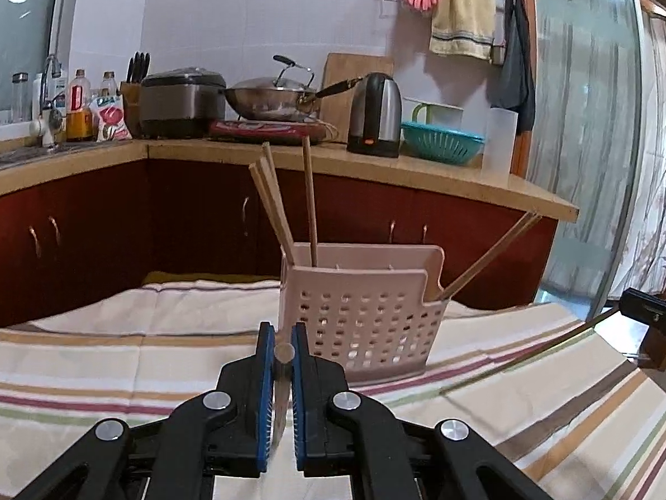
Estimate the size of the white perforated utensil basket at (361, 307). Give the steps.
Actual size ≈ 15.1 cm
Edges: (362, 381), (364, 244)
Size in the image = √((364 - 362)² + (381 - 244)²) = 137 px
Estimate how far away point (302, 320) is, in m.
0.32
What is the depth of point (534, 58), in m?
0.86
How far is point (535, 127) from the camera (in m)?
1.16
